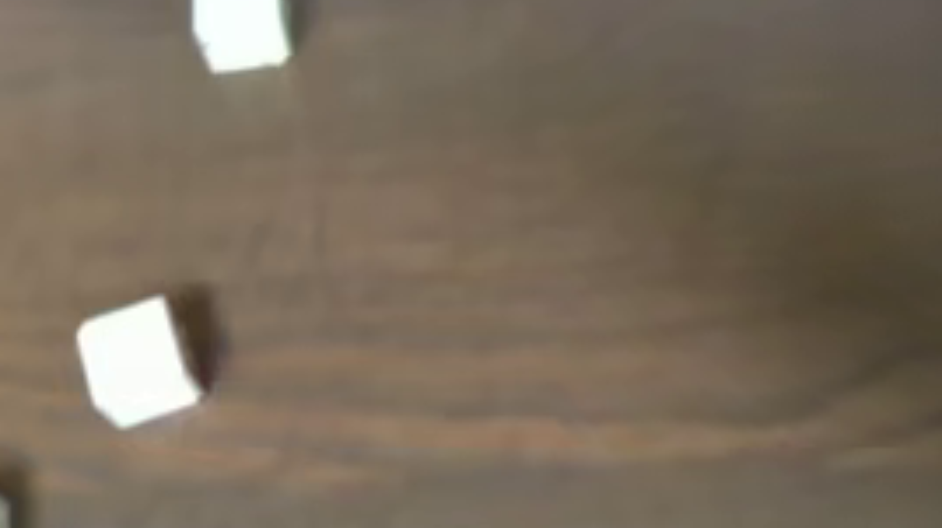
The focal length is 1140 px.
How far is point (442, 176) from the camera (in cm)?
42.2
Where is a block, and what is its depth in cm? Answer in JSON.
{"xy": [243, 36], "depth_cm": 43.1}
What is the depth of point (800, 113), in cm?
40.7
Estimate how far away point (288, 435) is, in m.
0.400
